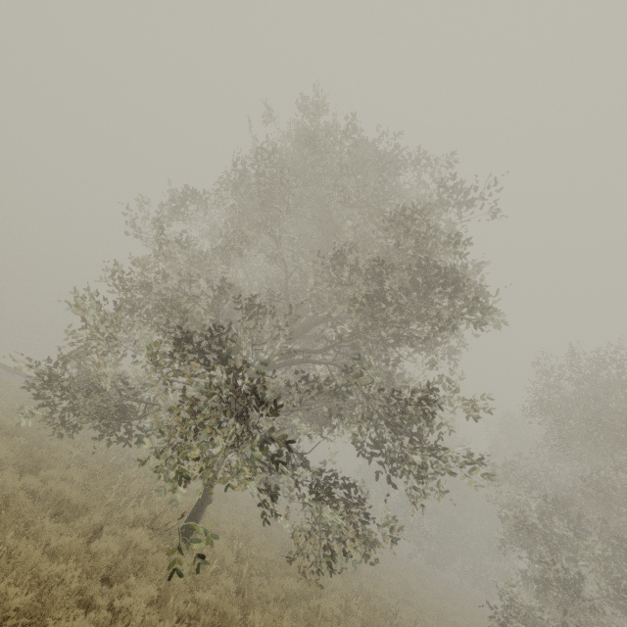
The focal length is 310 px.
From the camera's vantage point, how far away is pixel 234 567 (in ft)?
27.7

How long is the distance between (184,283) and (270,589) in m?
12.4

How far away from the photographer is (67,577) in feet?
15.5

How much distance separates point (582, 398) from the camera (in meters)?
15.5

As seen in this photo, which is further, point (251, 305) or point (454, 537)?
point (454, 537)

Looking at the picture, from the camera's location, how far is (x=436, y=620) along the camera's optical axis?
13.9m

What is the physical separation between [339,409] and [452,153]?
8.82 metres

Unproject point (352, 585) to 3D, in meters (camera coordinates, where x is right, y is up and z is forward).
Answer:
(1.63, -11.45, 13.20)

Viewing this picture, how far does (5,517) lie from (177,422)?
10.3ft

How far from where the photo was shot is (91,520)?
7.04 meters

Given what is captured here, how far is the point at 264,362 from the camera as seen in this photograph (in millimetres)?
6727

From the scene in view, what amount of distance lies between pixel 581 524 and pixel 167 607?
14464 mm

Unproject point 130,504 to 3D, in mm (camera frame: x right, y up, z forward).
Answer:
(-4977, -5190, 8539)

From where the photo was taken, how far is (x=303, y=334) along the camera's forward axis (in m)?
11.4

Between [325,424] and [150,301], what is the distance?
25.2 ft

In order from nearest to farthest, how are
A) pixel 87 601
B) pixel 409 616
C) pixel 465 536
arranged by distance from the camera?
pixel 87 601, pixel 409 616, pixel 465 536

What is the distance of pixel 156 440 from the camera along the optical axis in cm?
2523

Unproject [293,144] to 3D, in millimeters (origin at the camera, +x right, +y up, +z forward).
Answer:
(-739, 6216, 11531)

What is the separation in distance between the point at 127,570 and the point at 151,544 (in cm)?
63

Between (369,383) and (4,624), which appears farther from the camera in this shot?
(369,383)

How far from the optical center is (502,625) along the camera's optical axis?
11.8m

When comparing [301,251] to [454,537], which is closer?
[301,251]

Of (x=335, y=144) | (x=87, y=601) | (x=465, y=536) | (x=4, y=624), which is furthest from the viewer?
(x=465, y=536)
